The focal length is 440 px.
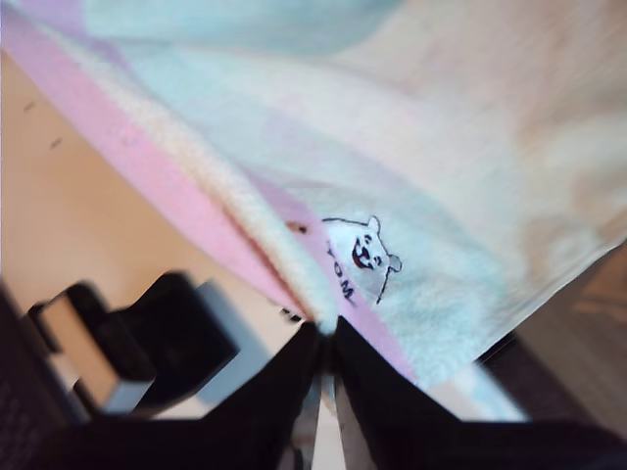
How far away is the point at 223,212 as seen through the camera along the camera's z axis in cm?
14.0

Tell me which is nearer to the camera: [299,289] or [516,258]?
[299,289]

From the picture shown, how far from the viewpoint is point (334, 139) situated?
279 mm

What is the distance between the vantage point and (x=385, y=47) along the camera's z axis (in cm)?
27.3

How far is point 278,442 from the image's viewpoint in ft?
0.228

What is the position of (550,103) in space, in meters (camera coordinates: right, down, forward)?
(0.130, -0.076, 0.251)

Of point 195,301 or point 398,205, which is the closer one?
point 398,205

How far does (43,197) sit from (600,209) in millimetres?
439

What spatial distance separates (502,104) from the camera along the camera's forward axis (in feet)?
0.850

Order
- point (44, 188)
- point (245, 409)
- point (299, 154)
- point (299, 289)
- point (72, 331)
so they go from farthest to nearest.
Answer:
point (44, 188) > point (299, 154) > point (72, 331) > point (299, 289) > point (245, 409)

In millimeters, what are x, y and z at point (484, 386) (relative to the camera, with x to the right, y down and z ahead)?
(100, 91, 271)

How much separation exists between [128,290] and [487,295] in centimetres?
27.7

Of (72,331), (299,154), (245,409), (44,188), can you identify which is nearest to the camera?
(245,409)

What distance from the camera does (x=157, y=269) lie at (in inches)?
14.06

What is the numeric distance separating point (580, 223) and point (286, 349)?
0.689 ft

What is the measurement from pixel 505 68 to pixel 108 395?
280 millimetres

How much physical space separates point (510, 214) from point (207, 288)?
8.67 inches

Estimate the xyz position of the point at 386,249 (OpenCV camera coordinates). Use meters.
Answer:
(0.039, 0.007, 0.261)

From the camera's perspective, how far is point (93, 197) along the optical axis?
0.385 metres

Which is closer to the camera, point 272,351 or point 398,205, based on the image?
point 398,205

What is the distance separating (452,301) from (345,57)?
0.163 meters

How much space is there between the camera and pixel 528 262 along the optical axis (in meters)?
0.255

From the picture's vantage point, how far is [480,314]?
258 millimetres
